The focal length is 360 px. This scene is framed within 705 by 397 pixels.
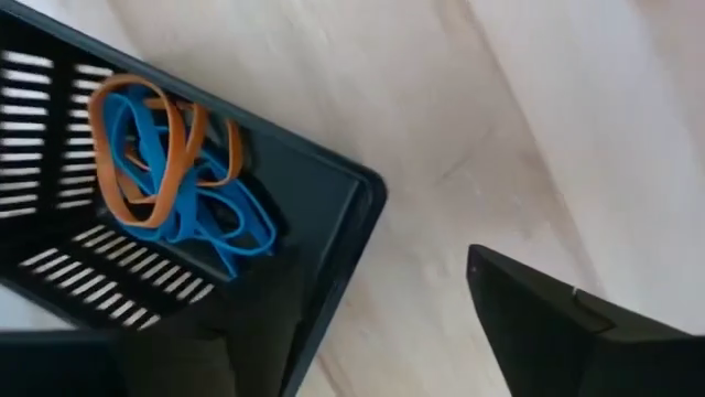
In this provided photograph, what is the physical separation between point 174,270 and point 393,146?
0.125 metres

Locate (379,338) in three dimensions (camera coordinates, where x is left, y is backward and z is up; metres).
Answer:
(-0.012, -0.176, -0.067)

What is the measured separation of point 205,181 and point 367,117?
0.266ft

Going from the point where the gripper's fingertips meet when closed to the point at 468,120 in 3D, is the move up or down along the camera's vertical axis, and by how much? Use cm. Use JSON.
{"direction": "up", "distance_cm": 5.1}

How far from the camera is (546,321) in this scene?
70mm

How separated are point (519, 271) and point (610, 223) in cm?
8.3

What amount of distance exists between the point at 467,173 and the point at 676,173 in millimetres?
74

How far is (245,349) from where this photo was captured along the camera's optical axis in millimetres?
65

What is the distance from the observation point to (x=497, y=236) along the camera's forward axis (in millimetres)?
151

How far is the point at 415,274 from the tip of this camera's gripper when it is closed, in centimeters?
5.8

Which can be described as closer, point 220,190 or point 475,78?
point 475,78

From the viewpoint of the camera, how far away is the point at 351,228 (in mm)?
162

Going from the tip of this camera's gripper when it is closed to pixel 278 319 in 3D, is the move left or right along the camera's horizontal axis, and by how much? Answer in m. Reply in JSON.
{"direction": "left", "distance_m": 0.028}

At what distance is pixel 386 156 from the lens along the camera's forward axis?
0.154 m

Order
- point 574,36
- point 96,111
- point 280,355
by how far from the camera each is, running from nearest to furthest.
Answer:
point 280,355 → point 574,36 → point 96,111

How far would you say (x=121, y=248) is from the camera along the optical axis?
0.178 meters

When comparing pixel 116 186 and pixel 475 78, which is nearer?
pixel 475 78

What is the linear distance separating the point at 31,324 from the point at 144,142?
188 millimetres

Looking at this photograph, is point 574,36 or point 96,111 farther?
point 96,111

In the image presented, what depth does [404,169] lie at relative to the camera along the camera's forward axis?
154mm

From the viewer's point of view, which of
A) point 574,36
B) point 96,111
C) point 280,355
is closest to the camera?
point 280,355

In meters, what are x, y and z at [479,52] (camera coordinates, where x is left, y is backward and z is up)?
(-0.048, -0.136, 0.057)

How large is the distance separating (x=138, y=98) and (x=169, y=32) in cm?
3.6

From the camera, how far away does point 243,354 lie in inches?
2.53

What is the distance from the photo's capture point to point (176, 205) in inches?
6.32

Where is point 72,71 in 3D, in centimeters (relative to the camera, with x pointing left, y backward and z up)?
(12.5, -15.6, 5.8)

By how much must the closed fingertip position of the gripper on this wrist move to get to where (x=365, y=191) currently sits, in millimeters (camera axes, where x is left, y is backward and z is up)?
(6, -49, 24)
